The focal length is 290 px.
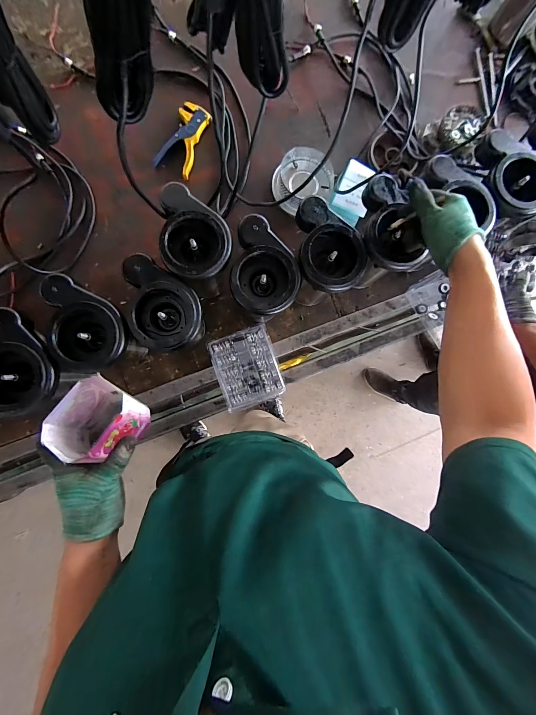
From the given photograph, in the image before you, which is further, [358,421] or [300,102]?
[358,421]

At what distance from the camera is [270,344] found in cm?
65.7

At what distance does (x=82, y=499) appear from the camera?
1.119 ft

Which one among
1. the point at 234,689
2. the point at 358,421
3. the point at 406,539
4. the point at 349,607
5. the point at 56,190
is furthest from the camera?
the point at 358,421

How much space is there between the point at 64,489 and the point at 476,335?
1.771ft

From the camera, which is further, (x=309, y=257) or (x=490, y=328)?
(x=309, y=257)

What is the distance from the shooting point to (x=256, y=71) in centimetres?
35.1

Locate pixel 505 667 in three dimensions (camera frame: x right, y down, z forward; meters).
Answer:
(0.136, 0.177, 0.165)

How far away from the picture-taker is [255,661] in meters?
0.17

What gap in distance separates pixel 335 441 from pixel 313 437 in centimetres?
11.0

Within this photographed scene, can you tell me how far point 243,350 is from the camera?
0.64m

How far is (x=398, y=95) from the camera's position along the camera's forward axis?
0.68 meters

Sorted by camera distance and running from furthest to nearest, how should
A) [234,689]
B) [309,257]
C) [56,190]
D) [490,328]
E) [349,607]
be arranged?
1. [56,190]
2. [309,257]
3. [490,328]
4. [349,607]
5. [234,689]

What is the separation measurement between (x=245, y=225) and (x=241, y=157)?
1.007 ft

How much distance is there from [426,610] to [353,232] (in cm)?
49.9

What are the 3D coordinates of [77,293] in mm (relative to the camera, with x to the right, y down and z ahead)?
(-315, -106, 476)

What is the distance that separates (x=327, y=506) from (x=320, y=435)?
114.8 centimetres

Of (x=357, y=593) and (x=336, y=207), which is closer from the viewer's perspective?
(x=357, y=593)

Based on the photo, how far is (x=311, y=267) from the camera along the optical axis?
489 millimetres

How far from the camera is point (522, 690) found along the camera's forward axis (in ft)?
0.51

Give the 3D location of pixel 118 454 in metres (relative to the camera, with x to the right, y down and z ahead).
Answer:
(-0.185, 0.119, 0.356)

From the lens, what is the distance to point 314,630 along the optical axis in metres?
0.18

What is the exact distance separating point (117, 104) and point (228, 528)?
49.6 cm
